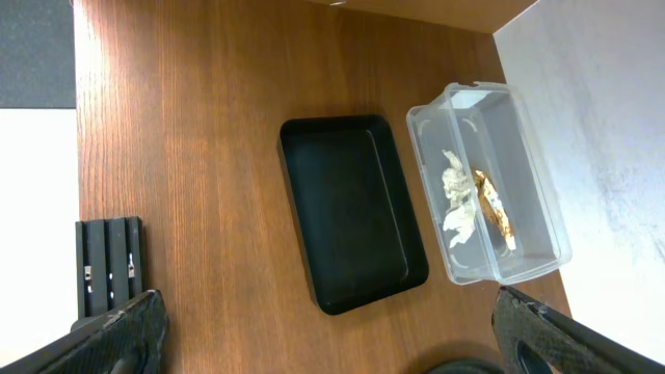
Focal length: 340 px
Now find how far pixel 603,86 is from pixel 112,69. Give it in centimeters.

78.0 cm

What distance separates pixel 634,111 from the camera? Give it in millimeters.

556 mm

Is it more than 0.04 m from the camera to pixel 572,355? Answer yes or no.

yes

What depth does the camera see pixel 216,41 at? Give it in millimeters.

494 mm

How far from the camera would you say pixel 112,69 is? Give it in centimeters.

42.6 cm

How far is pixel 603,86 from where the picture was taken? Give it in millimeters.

594 mm

